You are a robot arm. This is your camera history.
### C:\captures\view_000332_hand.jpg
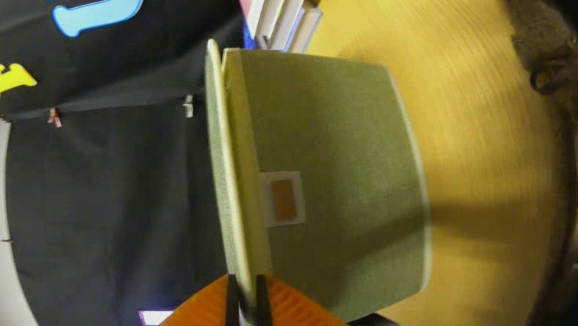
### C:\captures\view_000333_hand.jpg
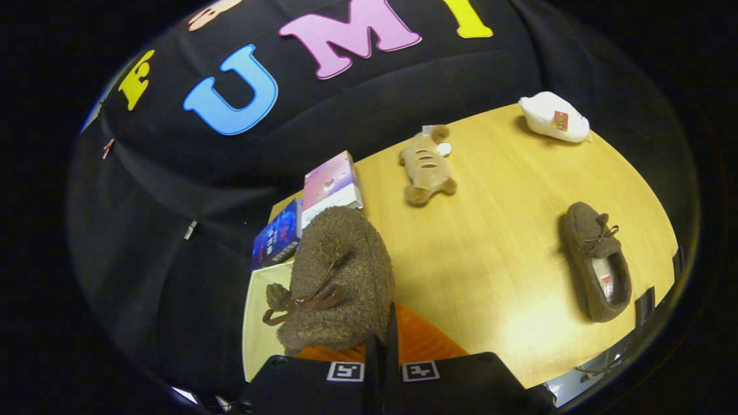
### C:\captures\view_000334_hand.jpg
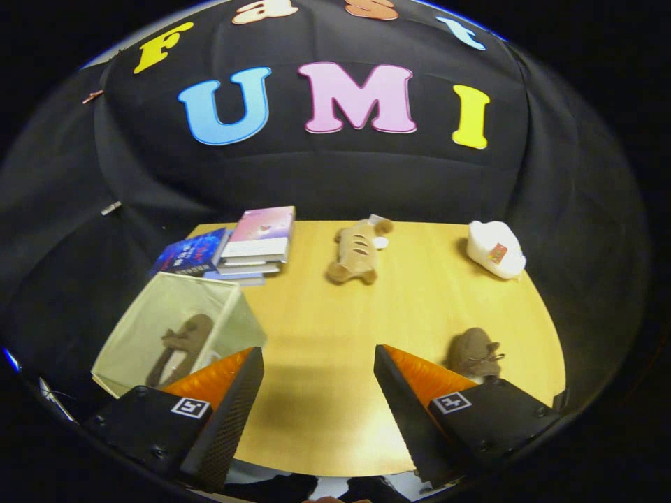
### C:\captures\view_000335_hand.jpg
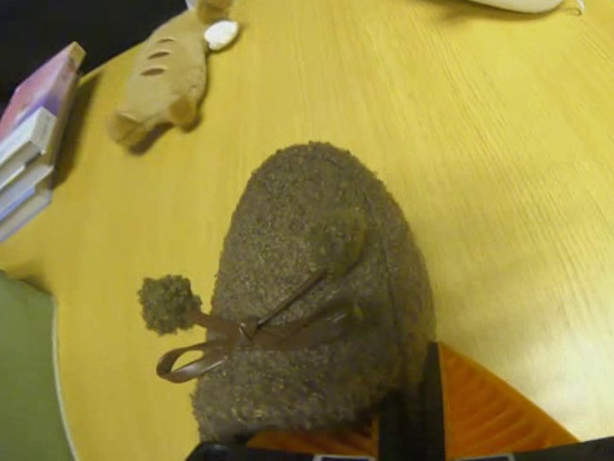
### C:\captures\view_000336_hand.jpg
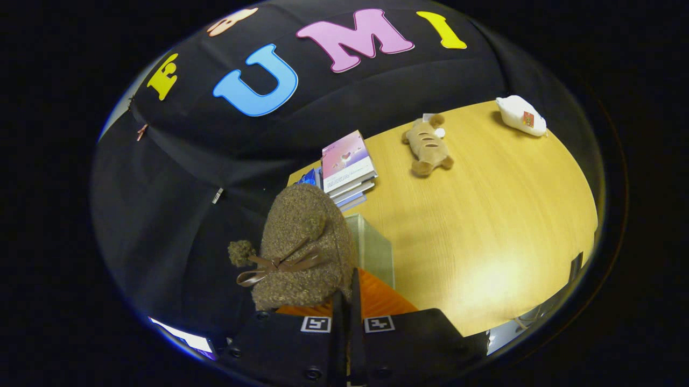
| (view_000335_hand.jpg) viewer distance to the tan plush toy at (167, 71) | 40.3 centimetres. |
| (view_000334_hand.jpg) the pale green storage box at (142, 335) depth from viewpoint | 27.5 centimetres. |
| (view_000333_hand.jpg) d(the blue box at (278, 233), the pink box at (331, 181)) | 24.7 centimetres. |
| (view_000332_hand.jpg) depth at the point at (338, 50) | 33.8 centimetres. |
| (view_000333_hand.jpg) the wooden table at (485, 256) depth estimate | 33.3 centimetres. |
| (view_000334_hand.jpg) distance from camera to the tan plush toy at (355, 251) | 52.4 centimetres. |
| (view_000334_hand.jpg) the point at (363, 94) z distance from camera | 54.0 centimetres. |
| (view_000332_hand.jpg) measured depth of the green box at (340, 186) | 17.5 centimetres. |
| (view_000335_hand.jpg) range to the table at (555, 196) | 22.9 centimetres. |
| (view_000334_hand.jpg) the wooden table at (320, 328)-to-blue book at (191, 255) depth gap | 15.1 centimetres. |
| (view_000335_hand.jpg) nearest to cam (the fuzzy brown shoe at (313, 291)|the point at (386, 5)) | The fuzzy brown shoe at (313, 291). |
